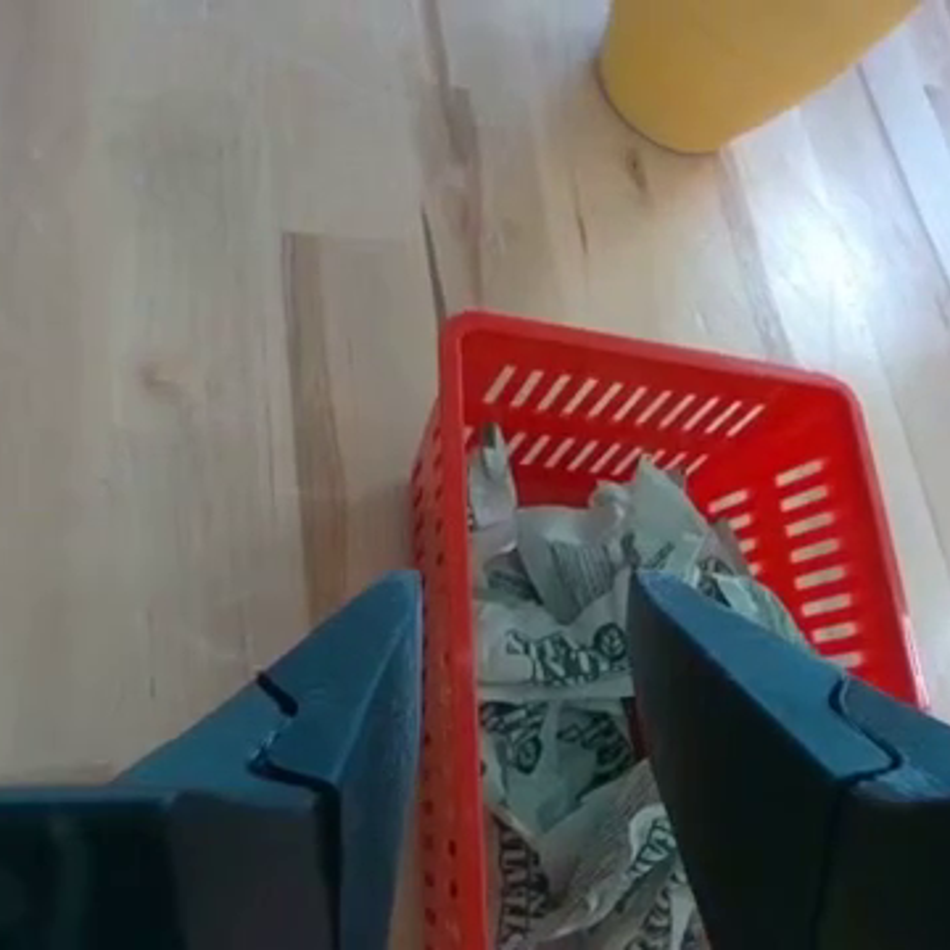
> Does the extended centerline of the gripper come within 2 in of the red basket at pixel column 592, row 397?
Yes
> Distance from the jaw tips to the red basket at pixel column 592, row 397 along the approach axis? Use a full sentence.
Looking down the gripper's axis, the fingertips are behind the red basket at pixel column 592, row 397 by 10.3 cm.
